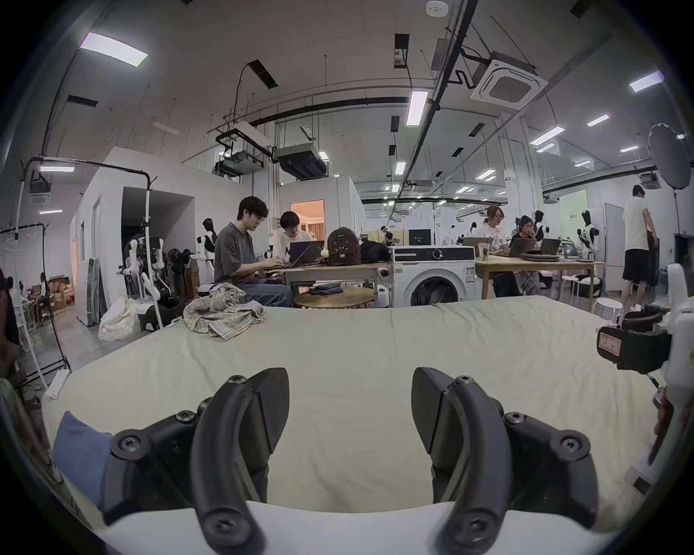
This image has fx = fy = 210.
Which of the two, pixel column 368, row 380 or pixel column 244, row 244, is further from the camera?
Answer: pixel column 244, row 244
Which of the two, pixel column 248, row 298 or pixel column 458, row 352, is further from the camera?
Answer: pixel column 248, row 298
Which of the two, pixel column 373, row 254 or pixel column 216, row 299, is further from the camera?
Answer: pixel column 373, row 254
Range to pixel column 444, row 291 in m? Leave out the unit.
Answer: 1.36
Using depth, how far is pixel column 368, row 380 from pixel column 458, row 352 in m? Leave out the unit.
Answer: 0.27
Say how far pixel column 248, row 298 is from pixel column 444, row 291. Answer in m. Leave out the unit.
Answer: 1.41
